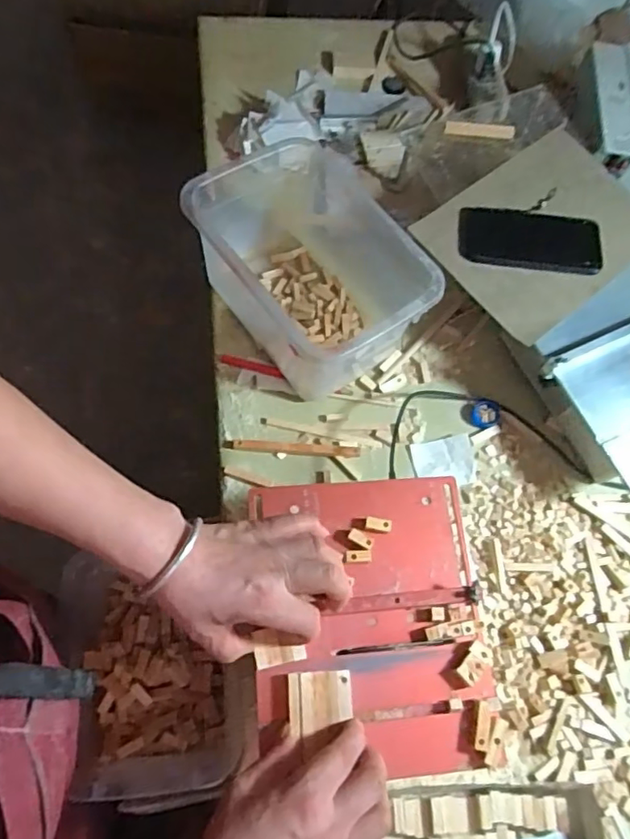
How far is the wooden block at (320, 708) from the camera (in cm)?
45.2
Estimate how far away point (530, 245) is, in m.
0.685
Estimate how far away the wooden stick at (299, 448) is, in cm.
67.3
